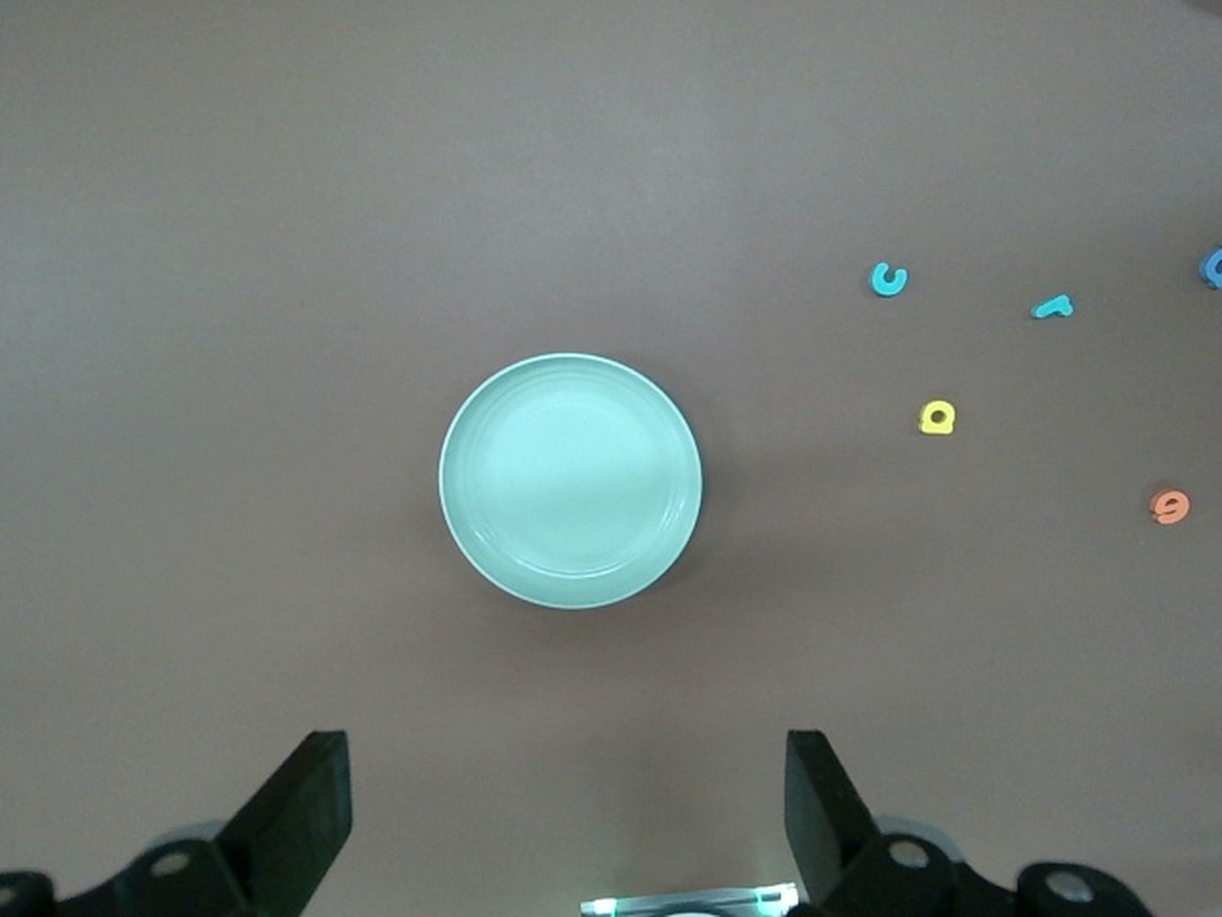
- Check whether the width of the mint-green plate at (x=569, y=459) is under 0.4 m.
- yes
